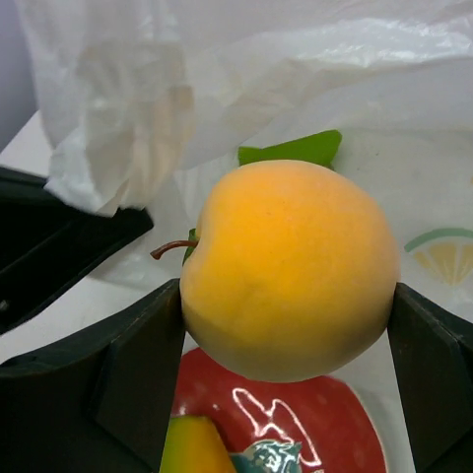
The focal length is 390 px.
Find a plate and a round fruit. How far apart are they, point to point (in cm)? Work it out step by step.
Plate: at (310, 434), depth ≈ 28.7 cm
Round fruit: at (289, 246), depth ≈ 11.9 cm
Difference in the image plane ≈ 14.6 cm
Depth difference = 28.7 − 11.9 = 16.8 cm
Straight-line distance = √(difference in the image plane² + depth difference²) = √(14.6² + 16.8²) = 22.3 cm
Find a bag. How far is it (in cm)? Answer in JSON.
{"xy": [389, 69], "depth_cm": 19.8}
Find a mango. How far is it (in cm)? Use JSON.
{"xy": [194, 448], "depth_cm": 26.4}
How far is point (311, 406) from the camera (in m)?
0.291
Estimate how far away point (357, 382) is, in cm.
30.0
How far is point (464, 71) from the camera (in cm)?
34.9
